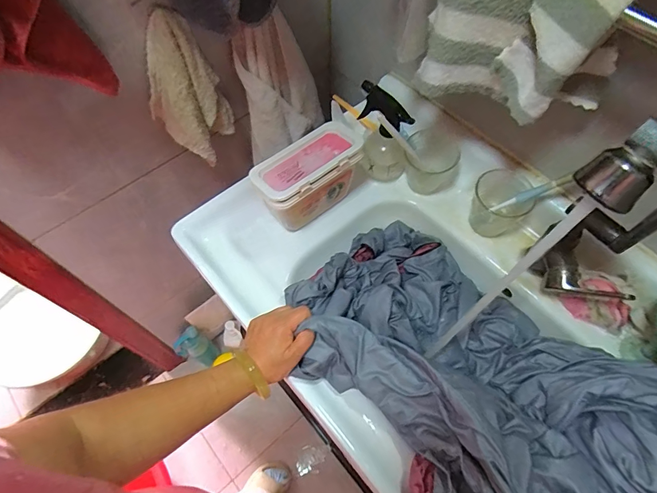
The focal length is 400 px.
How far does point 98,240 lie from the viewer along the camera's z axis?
72.4 cm

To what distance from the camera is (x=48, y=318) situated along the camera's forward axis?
134.2cm

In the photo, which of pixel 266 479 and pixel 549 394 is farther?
pixel 266 479

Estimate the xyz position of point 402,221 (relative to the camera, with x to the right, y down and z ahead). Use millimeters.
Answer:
(127, -43, 685)

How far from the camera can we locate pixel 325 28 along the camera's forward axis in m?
0.75

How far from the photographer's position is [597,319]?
542mm

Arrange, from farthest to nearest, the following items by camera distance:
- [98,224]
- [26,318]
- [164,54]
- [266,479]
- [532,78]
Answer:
[26,318] > [266,479] > [98,224] > [164,54] > [532,78]

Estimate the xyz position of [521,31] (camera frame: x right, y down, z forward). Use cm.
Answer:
(19.0, -21.1, 39.5)

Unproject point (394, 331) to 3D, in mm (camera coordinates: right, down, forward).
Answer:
(90, 116, 543)

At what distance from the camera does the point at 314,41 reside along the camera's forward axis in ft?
2.48

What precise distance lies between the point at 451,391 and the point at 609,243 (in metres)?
0.25

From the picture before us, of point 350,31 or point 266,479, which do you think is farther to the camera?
point 266,479

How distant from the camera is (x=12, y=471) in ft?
0.75

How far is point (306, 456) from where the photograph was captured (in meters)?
1.15

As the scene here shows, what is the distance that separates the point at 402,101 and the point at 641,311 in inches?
18.69

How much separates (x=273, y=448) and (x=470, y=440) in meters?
0.91

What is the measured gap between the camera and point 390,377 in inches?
18.73

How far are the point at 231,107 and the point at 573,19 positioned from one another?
52.5 centimetres

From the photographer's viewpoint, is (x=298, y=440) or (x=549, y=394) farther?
(x=298, y=440)

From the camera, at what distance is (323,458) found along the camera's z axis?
1.14 metres

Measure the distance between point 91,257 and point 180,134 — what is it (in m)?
0.31

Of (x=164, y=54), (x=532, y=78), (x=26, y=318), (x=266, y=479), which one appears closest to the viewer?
(x=532, y=78)

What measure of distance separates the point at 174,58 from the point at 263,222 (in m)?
0.26
